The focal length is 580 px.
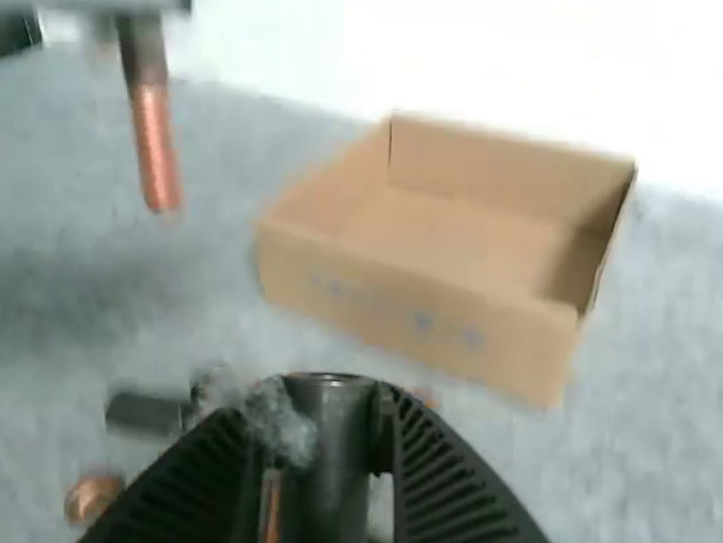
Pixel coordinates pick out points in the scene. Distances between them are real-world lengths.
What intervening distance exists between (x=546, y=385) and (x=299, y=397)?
0.519ft

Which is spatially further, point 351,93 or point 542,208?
point 351,93

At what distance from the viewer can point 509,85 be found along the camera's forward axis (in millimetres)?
424

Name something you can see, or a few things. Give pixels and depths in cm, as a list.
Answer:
- black sleeve (325, 458): 11.2 cm
- held bolt (153, 125): 12.8 cm

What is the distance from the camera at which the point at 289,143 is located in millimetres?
440

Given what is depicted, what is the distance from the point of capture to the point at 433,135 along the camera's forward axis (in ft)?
1.20

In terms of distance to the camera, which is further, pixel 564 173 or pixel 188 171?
pixel 188 171

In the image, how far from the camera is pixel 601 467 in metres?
0.22

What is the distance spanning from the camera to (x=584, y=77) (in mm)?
397

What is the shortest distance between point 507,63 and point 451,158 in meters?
0.10

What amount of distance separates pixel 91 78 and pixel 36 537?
460mm

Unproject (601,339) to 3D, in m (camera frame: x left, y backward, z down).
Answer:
(-0.114, -0.276, 0.032)

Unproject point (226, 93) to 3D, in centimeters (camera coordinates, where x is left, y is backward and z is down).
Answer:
(11.9, -51.6, -15.8)

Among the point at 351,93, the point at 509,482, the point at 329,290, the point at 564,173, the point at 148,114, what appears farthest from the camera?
the point at 351,93

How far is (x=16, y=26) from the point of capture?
0.65 m

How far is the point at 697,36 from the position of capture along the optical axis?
1.156ft

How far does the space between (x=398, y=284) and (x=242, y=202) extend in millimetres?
162

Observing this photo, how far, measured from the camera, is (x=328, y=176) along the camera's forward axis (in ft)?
1.05
